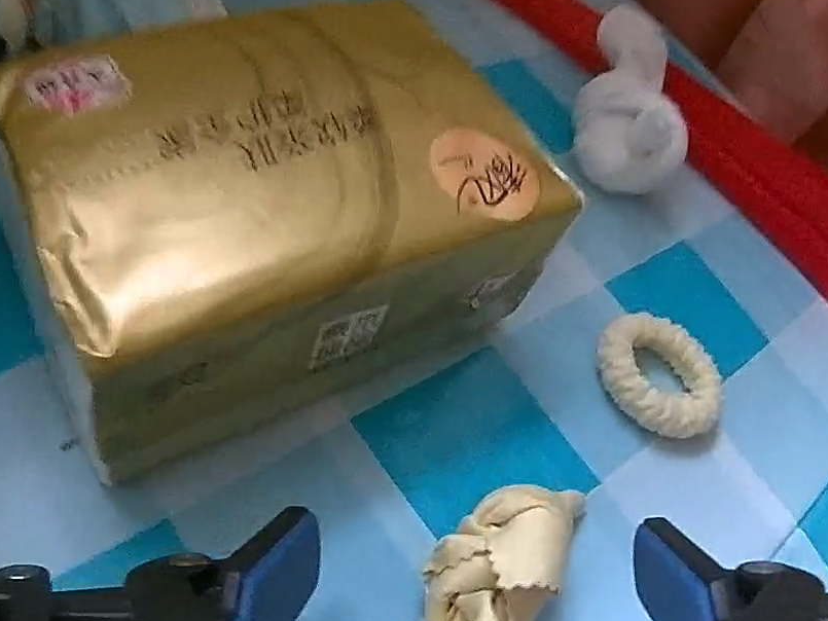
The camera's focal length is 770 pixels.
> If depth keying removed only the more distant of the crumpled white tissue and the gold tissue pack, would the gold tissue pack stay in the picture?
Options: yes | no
yes
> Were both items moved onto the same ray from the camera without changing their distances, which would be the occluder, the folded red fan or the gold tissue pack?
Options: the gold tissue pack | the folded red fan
the gold tissue pack
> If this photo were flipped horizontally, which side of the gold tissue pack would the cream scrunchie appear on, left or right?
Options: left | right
left
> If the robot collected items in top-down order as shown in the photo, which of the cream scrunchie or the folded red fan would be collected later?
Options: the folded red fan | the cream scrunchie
the cream scrunchie
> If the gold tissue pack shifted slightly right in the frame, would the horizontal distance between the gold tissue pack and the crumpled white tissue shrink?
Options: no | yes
yes
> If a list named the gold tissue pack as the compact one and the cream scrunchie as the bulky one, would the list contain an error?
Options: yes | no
yes
